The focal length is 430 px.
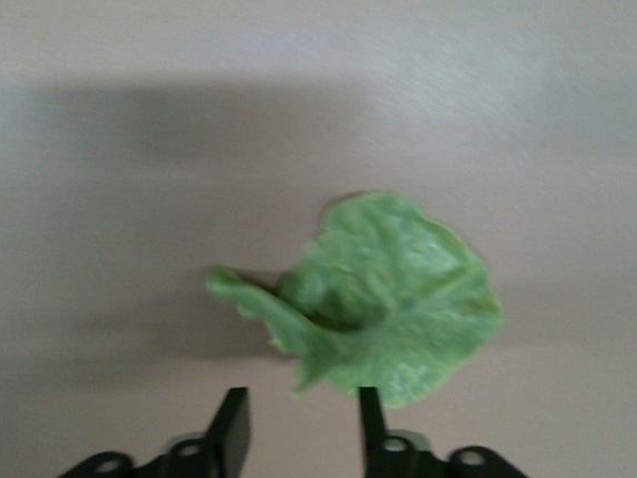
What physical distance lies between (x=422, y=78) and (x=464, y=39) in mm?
22

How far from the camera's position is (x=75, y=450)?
22.6 centimetres

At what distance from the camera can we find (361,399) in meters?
0.146

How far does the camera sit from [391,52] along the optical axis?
178 mm

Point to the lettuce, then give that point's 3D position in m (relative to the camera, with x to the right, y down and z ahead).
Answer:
(385, 316), at (0.032, 0.037, 0.207)

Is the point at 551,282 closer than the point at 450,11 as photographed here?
No

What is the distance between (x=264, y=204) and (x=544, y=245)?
0.434ft

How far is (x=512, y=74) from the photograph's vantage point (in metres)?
0.181

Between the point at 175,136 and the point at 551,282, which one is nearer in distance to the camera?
the point at 175,136

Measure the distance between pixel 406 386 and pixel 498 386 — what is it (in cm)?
4.9

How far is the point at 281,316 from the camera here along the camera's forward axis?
197 mm

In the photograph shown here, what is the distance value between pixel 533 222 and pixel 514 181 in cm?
2.2

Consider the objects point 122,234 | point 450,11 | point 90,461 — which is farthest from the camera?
point 122,234

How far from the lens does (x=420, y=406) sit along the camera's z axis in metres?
0.223

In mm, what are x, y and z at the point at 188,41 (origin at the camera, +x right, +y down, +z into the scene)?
(-52, -79, 176)

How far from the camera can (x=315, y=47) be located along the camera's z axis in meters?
0.177

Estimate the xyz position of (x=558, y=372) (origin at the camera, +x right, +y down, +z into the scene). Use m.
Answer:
(0.126, 0.070, 0.220)

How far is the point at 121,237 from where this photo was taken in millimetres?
196
